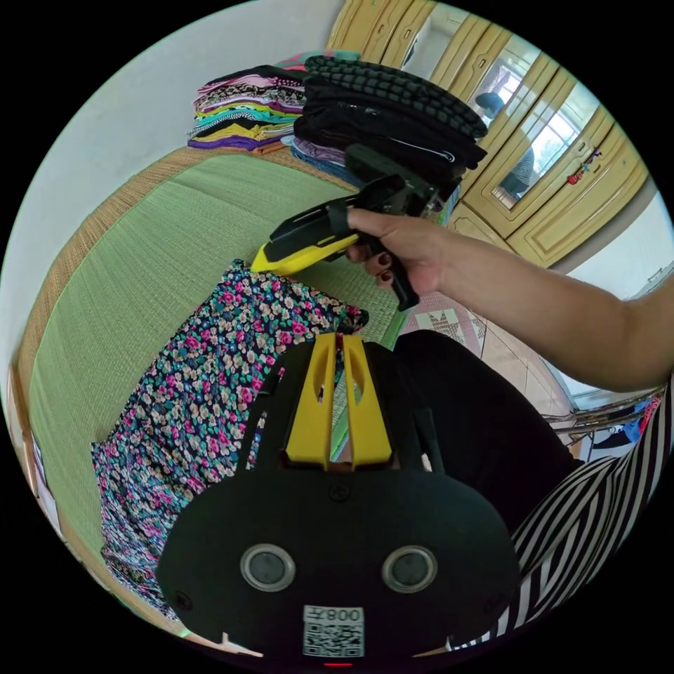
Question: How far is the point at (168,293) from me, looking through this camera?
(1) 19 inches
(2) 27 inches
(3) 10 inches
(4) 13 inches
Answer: (3) 10 inches

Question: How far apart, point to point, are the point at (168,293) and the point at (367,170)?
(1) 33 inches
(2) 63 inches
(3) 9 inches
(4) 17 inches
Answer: (4) 17 inches

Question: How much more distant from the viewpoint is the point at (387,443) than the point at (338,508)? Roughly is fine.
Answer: 1 inch

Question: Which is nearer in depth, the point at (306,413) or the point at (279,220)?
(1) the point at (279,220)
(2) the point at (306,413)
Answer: (2) the point at (306,413)

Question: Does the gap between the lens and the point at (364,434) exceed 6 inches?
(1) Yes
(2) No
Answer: (2) No

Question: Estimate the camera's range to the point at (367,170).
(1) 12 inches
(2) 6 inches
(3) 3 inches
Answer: (1) 12 inches

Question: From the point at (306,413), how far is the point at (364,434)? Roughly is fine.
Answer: 1 inch

